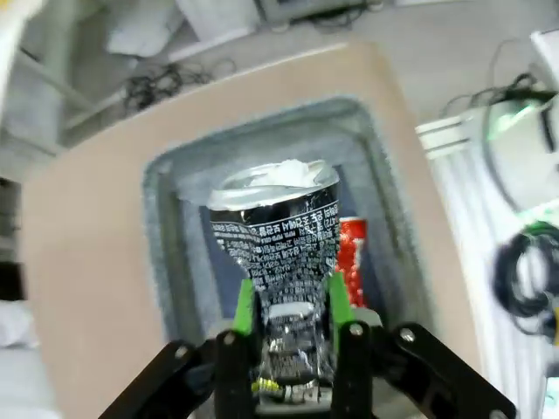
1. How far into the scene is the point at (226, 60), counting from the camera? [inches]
50.7 in
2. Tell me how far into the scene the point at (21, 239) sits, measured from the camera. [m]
0.411 m
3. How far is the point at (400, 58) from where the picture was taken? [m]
1.169 m
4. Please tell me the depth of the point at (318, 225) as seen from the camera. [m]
0.118 m
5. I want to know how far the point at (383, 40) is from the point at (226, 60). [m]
0.700 m
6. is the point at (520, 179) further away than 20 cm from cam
yes
